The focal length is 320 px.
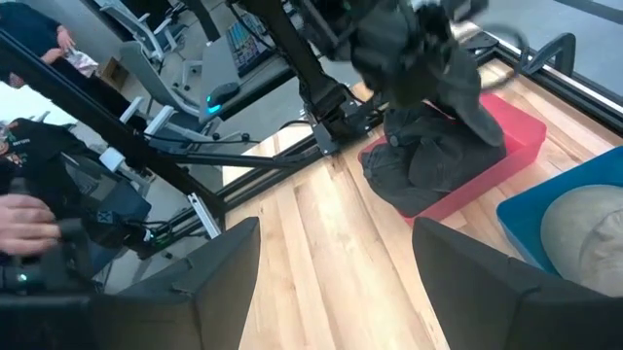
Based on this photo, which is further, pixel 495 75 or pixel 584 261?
pixel 495 75

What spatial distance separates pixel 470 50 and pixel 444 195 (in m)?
0.398

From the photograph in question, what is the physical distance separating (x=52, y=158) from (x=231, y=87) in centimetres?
134.7

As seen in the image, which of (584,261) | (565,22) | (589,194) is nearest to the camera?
(584,261)

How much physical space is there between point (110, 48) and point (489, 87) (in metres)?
4.788

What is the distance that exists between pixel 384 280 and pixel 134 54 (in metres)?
2.126

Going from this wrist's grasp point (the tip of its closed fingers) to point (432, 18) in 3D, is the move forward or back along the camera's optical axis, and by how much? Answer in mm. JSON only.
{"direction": "forward", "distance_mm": 212}

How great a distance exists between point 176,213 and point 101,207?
1362 mm

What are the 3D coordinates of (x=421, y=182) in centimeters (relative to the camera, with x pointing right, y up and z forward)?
(17.5, -0.7, 49.2)

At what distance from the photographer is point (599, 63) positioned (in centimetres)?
151.4

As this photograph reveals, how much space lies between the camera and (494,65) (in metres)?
0.661

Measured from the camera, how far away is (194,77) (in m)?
3.828

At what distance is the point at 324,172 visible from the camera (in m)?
0.727

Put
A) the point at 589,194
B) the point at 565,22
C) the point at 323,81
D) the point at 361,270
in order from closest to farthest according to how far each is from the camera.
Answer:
the point at 589,194 < the point at 361,270 < the point at 323,81 < the point at 565,22

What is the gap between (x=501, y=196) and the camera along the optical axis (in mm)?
503

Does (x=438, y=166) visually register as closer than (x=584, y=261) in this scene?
No

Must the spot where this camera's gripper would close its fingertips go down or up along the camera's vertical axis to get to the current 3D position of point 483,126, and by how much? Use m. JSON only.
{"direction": "up", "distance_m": 0.093}

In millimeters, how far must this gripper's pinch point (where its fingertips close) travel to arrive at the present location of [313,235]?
540

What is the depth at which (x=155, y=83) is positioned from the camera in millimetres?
2063

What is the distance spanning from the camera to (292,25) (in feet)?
1.767

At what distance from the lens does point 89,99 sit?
0.551 meters

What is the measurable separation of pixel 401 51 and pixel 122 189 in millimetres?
2058

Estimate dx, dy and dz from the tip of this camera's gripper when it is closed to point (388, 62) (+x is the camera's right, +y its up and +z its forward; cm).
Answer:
(6.4, 12.6, 18.5)

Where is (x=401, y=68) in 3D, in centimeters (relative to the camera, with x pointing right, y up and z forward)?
(8.7, 10.3, 29.6)

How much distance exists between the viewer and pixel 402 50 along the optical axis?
0.289 meters

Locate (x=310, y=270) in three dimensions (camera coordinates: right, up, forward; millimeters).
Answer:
(1, -177, 597)

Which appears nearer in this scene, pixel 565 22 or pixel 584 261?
pixel 584 261
